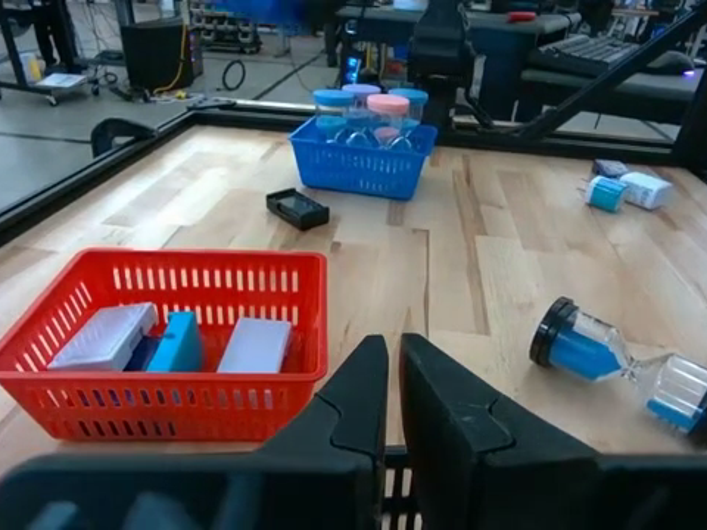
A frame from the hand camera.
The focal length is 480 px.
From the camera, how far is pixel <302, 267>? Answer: Maybe 30.1 cm.
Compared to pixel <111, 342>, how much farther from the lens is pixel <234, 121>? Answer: Estimated 47.4 cm.
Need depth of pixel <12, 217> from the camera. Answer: It's about 41.5 cm away.
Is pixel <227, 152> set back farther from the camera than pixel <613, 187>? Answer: yes
